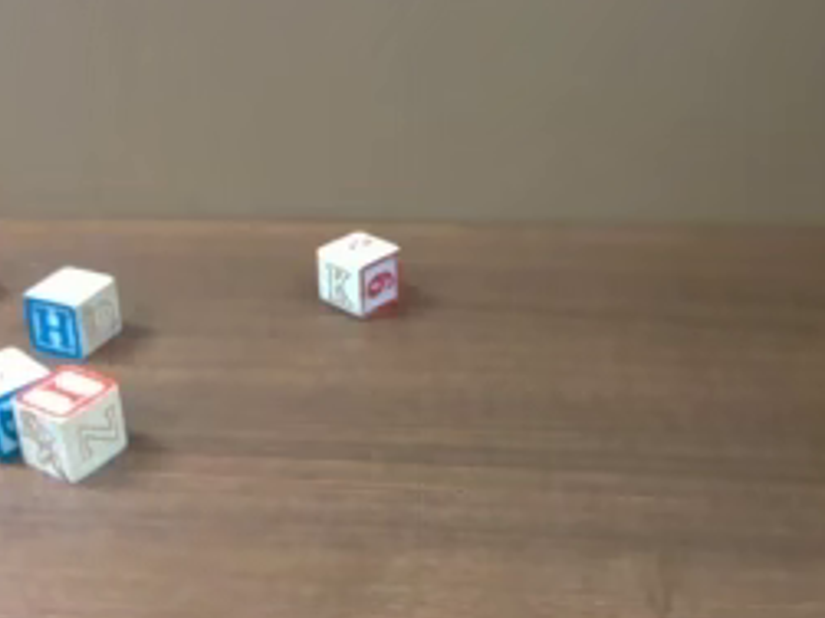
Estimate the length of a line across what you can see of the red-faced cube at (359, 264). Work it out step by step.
Physical span ≈ 4.1 cm
Endpoints: (359, 231), (359, 313)
Apparent span = 313 - 231 = 82 px
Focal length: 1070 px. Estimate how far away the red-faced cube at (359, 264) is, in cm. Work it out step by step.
Depth = focal length × physical span / apparent span = 1070 × 4.1 / 82 = 53.5 cm
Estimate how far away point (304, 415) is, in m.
0.452
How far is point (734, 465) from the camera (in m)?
0.423
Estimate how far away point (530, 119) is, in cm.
61.7
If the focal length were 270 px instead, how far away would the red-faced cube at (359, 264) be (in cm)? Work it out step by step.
Depth = focal length × physical span / apparent span = 270 × 4.1 / 82 = 13.5 cm
